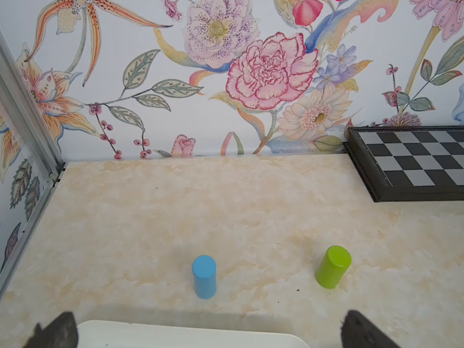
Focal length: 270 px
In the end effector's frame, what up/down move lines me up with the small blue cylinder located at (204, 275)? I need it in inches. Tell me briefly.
Shift 6 inches down.
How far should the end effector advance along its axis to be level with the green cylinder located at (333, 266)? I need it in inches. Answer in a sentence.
Moving straight along its axis, the tool tip reaches the level of the green cylinder located at (333, 266) after 7 inches.
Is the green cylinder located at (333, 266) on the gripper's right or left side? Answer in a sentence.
To bring the tool in line with the green cylinder located at (333, 266), nudge it right.
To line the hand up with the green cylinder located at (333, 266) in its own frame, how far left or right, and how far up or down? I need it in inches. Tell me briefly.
Go 6 inches right and 6 inches down.
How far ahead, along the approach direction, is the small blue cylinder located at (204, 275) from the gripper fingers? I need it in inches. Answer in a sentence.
The remaining forward travel before the fingers are even with the small blue cylinder located at (204, 275) is 7 inches.
